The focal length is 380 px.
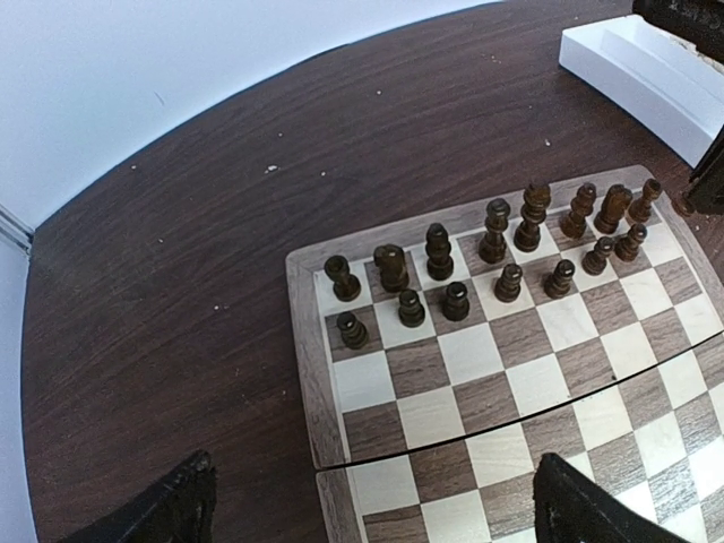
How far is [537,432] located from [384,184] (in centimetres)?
21.7

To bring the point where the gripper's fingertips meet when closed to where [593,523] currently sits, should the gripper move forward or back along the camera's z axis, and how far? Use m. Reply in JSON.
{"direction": "back", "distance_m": 0.033}

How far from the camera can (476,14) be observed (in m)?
0.430

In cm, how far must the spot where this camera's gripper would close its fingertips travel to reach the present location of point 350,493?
10.4

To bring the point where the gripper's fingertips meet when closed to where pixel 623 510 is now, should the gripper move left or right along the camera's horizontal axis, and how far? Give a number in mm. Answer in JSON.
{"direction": "right", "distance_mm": 52}

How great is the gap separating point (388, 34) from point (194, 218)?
0.342 meters

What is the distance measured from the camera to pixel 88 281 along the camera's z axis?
323 mm

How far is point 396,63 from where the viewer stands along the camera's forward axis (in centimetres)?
38.8

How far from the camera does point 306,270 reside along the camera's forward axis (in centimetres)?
24.8

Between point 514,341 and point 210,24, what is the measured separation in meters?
0.469

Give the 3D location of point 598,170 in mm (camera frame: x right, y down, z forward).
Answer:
(192, -95, 275)

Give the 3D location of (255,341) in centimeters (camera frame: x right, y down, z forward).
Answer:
(-8.3, 4.1, 25.8)

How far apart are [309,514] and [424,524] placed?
0.244 feet

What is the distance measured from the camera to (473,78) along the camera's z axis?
0.355m

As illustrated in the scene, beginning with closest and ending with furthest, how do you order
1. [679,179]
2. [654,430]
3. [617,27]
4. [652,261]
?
[654,430], [652,261], [679,179], [617,27]

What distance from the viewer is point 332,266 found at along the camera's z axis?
209 mm

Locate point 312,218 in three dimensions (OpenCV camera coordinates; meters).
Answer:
(-0.048, -0.051, 0.299)

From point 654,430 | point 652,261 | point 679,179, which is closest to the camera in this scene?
point 654,430

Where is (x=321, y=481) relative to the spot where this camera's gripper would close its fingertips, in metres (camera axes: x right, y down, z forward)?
(-0.028, 0.053, 0.090)

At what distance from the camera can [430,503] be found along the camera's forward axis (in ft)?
0.557

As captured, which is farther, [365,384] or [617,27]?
[617,27]

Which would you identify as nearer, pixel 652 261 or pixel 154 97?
pixel 652 261

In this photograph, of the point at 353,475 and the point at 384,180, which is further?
the point at 384,180

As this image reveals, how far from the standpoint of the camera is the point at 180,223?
329mm

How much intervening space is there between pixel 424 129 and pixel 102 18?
394 millimetres

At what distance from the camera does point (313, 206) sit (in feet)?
1.000

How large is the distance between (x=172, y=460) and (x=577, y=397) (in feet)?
0.872
